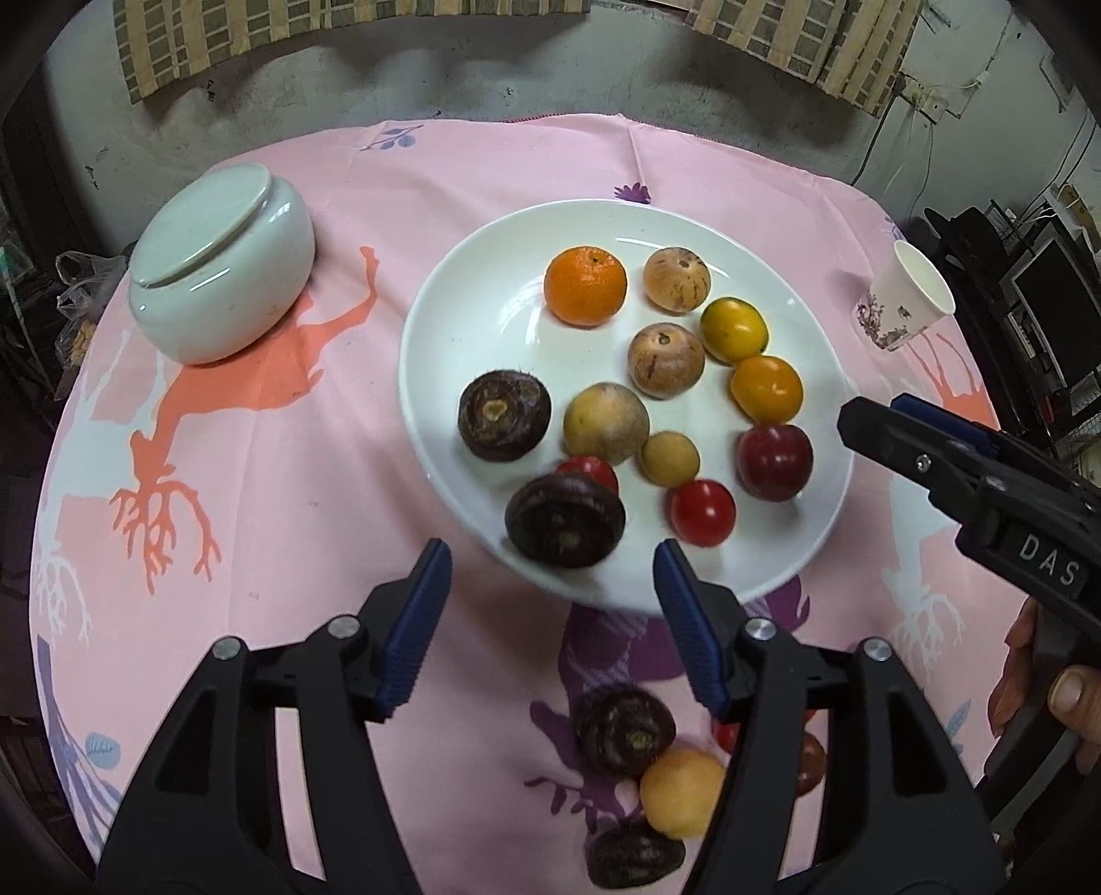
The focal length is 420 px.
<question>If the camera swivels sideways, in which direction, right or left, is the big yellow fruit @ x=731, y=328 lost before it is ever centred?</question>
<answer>left</answer>
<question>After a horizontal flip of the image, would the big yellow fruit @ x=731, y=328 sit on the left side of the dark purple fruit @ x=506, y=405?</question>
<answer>yes</answer>
